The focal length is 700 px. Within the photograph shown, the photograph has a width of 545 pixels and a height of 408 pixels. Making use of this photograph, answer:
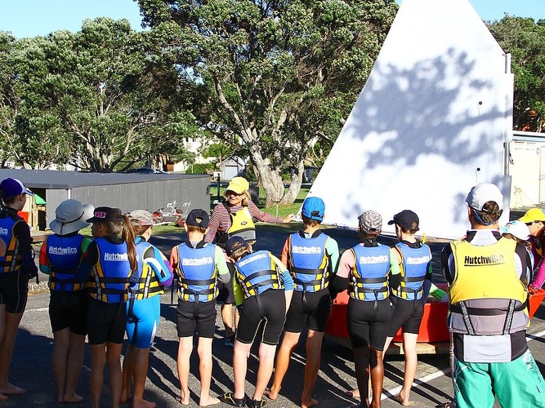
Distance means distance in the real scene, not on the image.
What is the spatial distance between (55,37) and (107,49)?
2573 mm

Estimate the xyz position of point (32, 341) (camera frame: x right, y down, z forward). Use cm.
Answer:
(-264, 151, 775)

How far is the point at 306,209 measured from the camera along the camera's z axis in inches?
217

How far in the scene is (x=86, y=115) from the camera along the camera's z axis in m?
34.4

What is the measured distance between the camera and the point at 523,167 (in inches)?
1177

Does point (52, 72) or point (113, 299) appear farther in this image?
point (52, 72)

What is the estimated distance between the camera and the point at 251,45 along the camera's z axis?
2881cm

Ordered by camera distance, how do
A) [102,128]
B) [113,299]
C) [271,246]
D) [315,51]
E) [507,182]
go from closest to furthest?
[113,299] → [507,182] → [271,246] → [315,51] → [102,128]

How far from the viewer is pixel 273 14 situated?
28.7 meters

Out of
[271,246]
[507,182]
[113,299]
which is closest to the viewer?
[113,299]

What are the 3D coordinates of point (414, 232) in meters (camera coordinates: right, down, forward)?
(1.10, 0.22, 5.39)

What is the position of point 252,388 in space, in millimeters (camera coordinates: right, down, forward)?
(-170, 1616, 6095)

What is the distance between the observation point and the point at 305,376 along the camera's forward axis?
5679mm

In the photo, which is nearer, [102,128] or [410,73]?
[410,73]

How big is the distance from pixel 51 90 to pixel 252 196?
37.7 ft

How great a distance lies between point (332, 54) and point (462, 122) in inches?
856

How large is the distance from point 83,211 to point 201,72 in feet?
77.7

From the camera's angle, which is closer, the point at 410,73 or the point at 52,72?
the point at 410,73

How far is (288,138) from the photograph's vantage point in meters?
33.0

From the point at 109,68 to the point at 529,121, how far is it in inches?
1109

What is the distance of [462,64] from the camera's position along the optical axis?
26.9ft

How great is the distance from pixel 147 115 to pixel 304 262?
35.5 m

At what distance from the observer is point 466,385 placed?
3.63m
